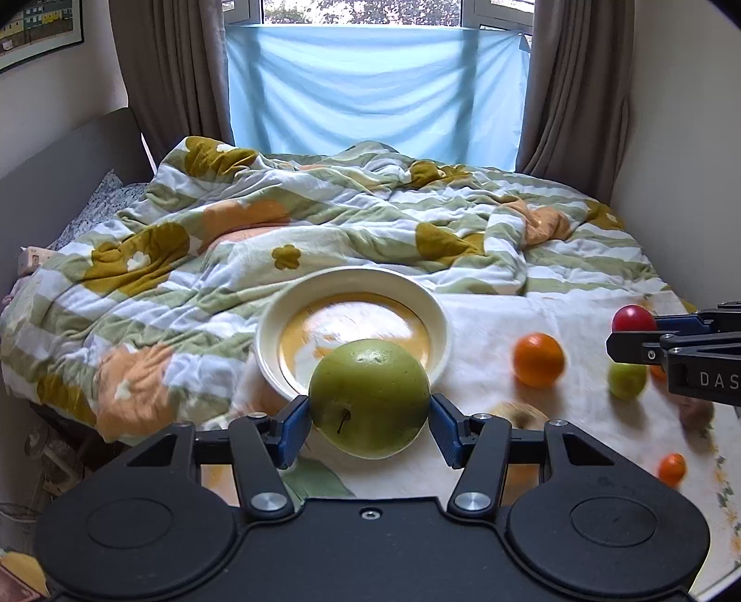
If I add a logo on one half, which half makes it overlap the orange fruit at pixel (538, 360), left or right?
Right

In a horizontally flipped copy of this image, which side of the green apple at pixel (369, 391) would the orange fruit at pixel (538, 360) be on, right or left?
Left

Moving at the same steady speed straight from the camera, which could the gripper reach last, the green apple or the orange fruit at pixel (538, 360)?
The orange fruit

